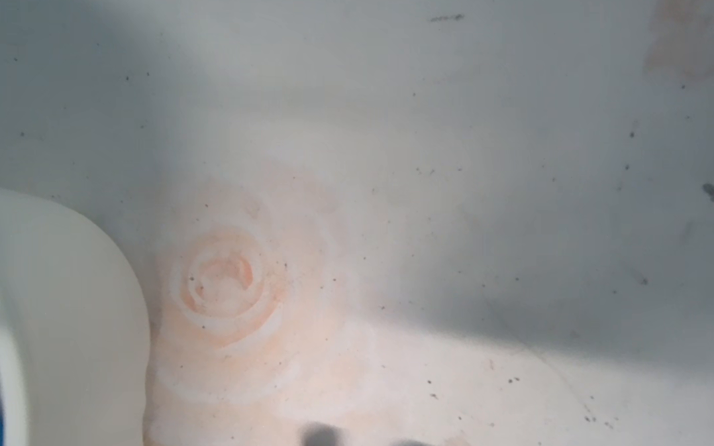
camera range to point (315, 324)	14.3 cm
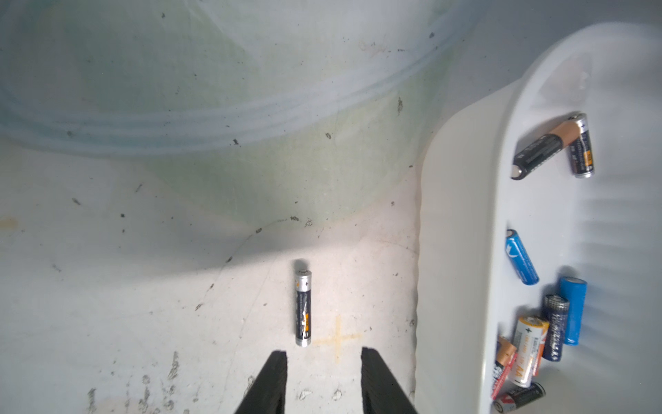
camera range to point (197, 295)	13.0 cm
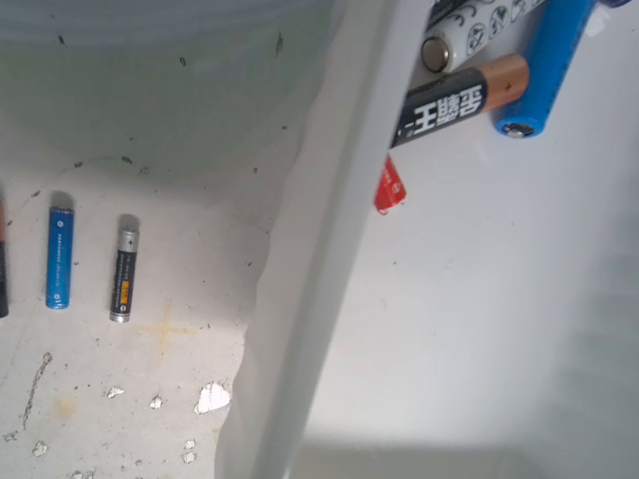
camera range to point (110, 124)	15.4 cm
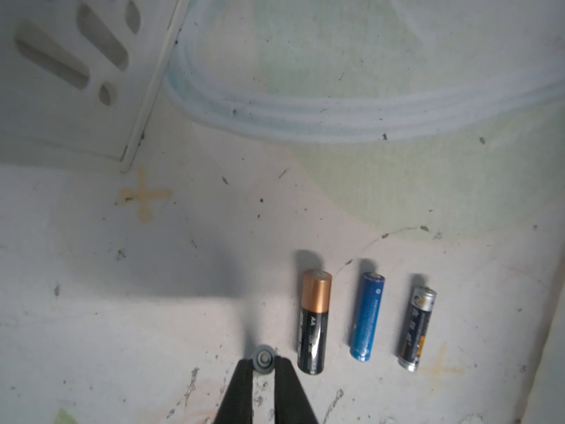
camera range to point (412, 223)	12.8 cm
